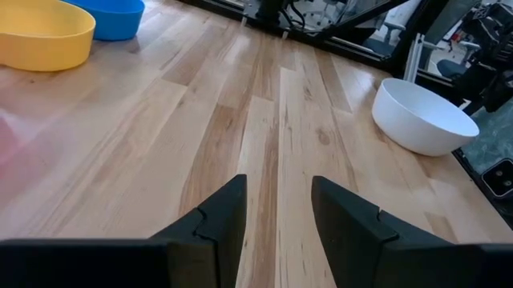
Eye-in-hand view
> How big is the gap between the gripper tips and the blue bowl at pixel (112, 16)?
The blue bowl at pixel (112, 16) lies roughly 15.0 in from the fingertips.
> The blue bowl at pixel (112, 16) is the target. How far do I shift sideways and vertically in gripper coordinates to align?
To center the blue bowl at pixel (112, 16) on the tool axis, the gripper moves 8.4 in to the left and 4.1 in up.
